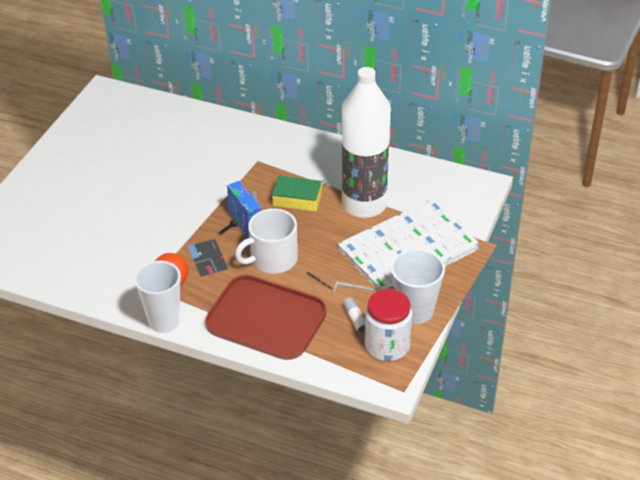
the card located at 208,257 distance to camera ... 227 cm
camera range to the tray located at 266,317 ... 216 cm
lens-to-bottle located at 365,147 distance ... 223 cm
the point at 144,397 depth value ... 313 cm
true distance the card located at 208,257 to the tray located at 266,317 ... 19 cm
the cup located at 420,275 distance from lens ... 216 cm
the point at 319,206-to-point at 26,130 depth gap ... 154 cm
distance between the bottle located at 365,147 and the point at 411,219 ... 19 cm
